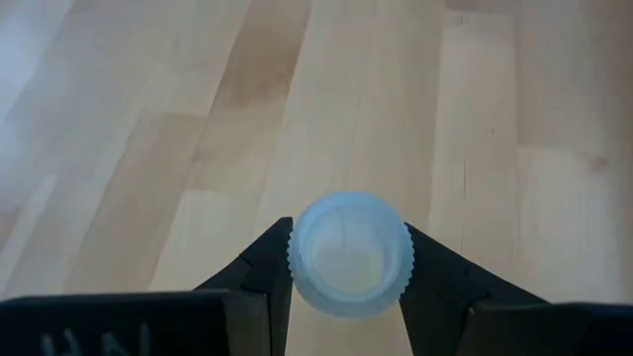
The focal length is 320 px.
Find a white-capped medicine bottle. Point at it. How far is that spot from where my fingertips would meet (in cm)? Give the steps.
Where the fingertips would meet: at (349, 237), depth ~ 11.0 cm
White-capped medicine bottle: at (352, 254), depth ~ 7.9 cm
Ahead = object depth - fingertip depth = 7.9 - 11.0 = -3.1 cm
Right of the fingertips ~ -0.2 cm
Down from the fingertips ~ -0.1 cm
Distance = sqrt(ahead**2 + right**2 + down**2) = sqrt((-3.1)**2 + (-0.2)**2 + (-0.1)**2) = 3.1 cm
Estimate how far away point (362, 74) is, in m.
0.21
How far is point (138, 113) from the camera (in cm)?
21.3
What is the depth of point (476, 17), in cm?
22.1
